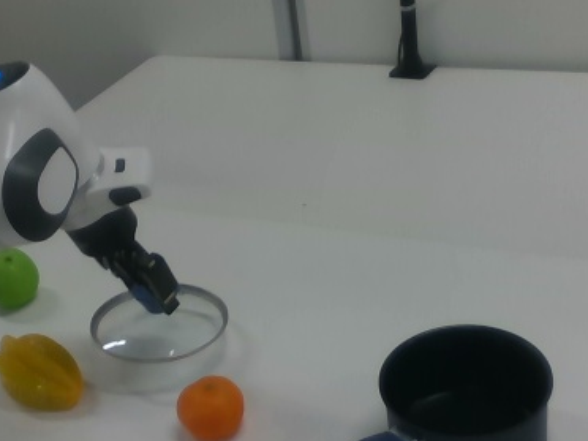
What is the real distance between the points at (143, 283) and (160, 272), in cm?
3.5
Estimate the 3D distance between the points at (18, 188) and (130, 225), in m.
0.20
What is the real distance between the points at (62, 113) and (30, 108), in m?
0.04
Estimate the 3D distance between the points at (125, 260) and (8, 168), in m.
0.23
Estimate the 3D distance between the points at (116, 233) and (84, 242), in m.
0.04
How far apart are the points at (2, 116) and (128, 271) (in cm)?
25.9
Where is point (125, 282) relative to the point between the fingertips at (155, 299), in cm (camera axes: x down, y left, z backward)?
-2.1, 3.7, 0.2
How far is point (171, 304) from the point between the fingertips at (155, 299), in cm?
4.7
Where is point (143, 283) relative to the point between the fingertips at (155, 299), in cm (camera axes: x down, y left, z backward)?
-2.0, 0.6, 7.0
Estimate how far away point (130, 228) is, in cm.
106.9
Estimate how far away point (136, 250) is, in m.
1.08
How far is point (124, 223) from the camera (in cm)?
105.9
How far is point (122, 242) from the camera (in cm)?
106.4
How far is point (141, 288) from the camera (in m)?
1.20
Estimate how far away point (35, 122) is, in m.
0.93
